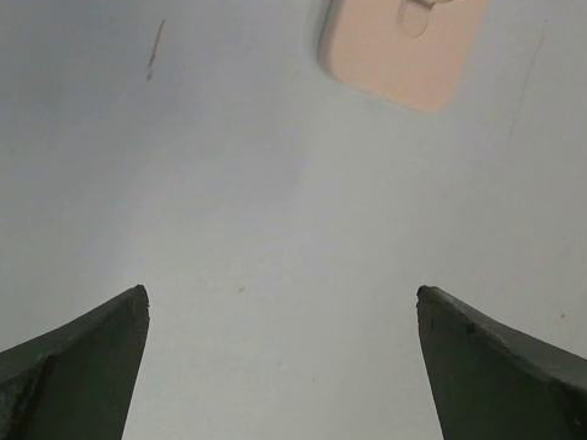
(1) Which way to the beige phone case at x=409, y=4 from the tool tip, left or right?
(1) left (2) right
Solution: (2) right
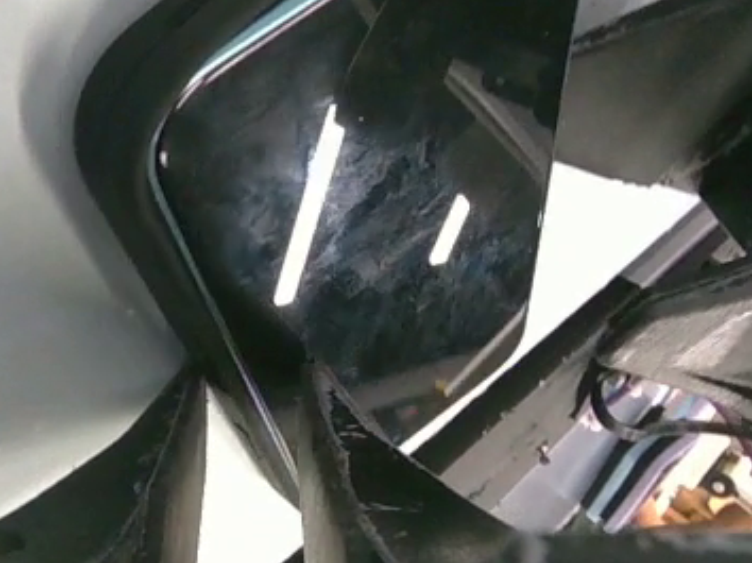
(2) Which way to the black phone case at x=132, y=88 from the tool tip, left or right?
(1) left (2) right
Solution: (1) left
